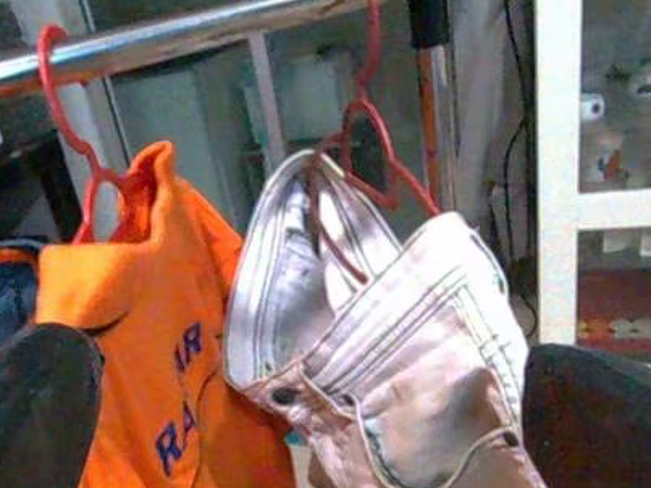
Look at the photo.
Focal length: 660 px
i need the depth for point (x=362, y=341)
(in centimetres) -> Approximately 37.2 cm.
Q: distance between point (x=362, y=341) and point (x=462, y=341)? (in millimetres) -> About 58 mm apart.
